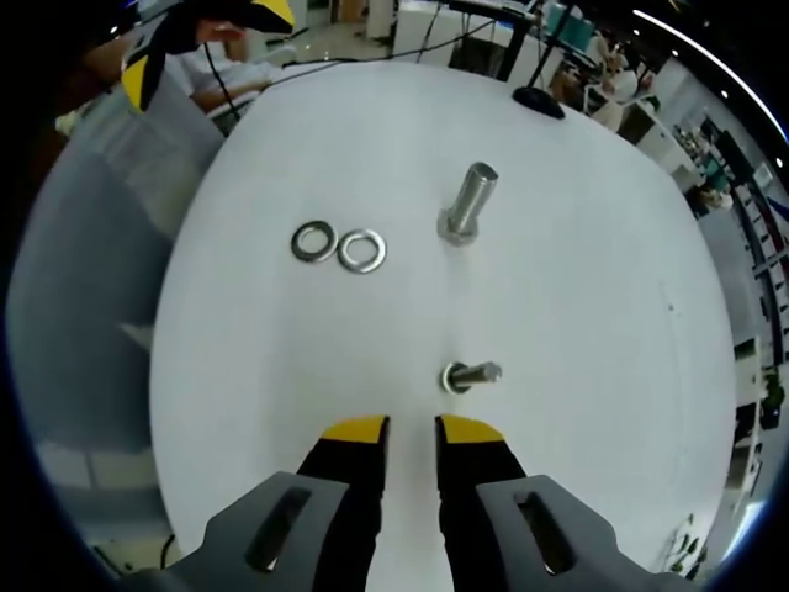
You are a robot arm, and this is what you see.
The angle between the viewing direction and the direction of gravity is 21 degrees.
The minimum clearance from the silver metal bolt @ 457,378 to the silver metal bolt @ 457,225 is 8.6 cm.
